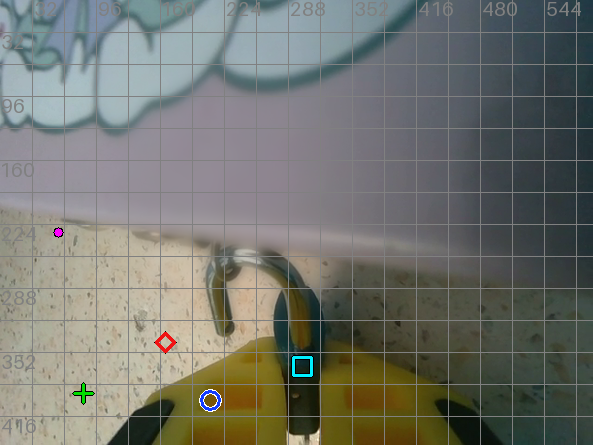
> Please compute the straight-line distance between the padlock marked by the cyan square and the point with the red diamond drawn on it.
Approximately 8.2cm
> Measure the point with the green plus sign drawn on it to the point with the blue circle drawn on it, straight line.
Approximately 13.0cm
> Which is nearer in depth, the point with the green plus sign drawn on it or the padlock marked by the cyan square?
The padlock marked by the cyan square
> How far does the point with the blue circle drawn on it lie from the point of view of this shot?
Approximately 6.7cm
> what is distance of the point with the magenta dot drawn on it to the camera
Approximately 18.6cm
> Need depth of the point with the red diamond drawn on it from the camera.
Approximately 13.6cm
